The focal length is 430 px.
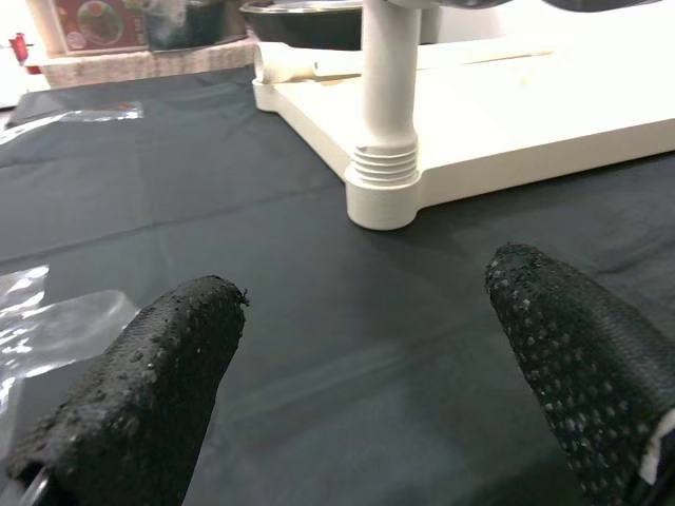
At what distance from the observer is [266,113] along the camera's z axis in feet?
1.80

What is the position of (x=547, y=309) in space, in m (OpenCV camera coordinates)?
(0.037, 0.011, 0.076)

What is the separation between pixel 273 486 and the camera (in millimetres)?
161

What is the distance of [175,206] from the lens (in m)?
0.35

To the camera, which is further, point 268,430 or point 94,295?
point 94,295

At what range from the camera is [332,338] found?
0.734ft

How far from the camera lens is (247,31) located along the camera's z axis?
1.18 meters

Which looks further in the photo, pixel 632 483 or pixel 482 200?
pixel 482 200

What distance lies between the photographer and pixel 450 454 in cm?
16.9

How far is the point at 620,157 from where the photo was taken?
1.226 ft

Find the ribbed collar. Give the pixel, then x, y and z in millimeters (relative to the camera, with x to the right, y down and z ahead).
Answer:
(384, 170), at (31, -54, 290)

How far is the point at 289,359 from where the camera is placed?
21.3 centimetres

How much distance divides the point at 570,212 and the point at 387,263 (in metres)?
0.16

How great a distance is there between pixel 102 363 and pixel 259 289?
19.5 centimetres

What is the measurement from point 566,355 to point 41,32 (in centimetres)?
123.8

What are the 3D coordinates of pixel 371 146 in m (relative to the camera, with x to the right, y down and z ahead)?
(0.022, -0.070, 0.285)

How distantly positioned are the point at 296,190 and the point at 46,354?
0.22 meters

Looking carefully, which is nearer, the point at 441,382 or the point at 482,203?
the point at 441,382
